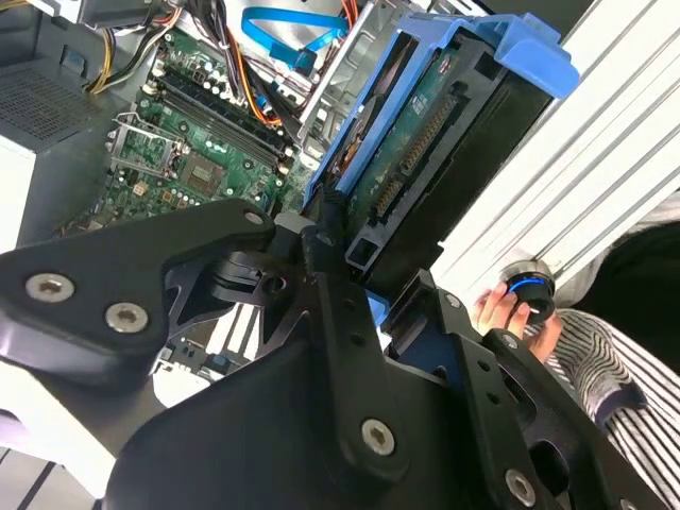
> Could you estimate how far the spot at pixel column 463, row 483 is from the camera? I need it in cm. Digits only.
7.0
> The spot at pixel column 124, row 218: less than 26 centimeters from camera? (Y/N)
N
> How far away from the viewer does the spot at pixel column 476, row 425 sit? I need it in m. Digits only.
0.075
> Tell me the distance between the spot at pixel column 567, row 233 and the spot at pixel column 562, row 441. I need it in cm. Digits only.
46.6
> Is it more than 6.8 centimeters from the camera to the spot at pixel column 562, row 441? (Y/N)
Y
